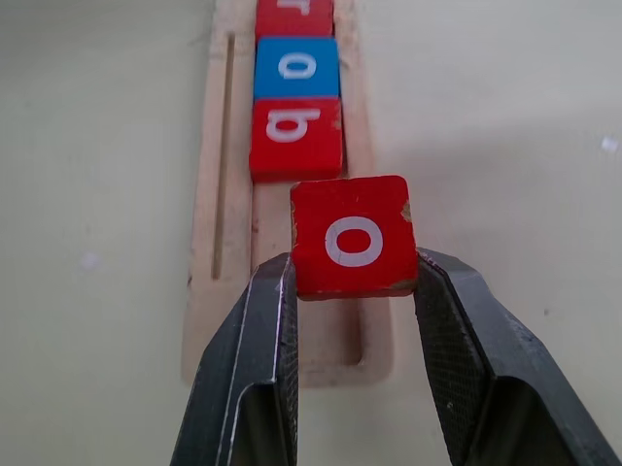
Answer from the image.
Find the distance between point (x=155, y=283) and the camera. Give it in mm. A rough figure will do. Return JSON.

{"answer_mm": 121}

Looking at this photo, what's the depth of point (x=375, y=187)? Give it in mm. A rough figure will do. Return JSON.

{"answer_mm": 102}

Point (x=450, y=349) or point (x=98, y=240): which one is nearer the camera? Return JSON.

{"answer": "point (x=450, y=349)"}

